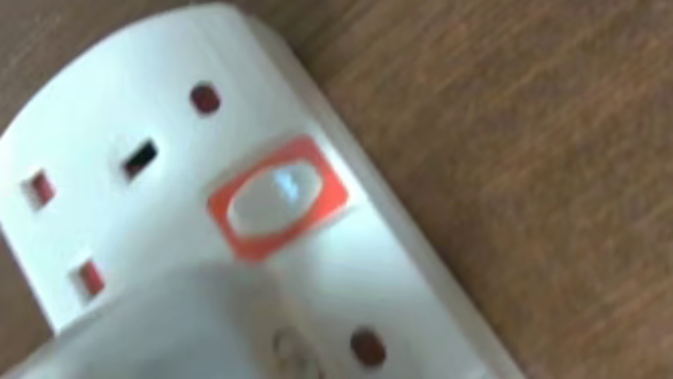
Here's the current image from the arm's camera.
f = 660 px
est. distance the surface at [121, 313] to the surface at [669, 148]	3.7 inches
closer one (the surface at [669, 148], the surface at [371, 117])	The surface at [669, 148]
larger camera distance the surface at [121, 313] or the surface at [504, 158]	The surface at [504, 158]
estimated depth of the surface at [117, 81]	5.4 inches
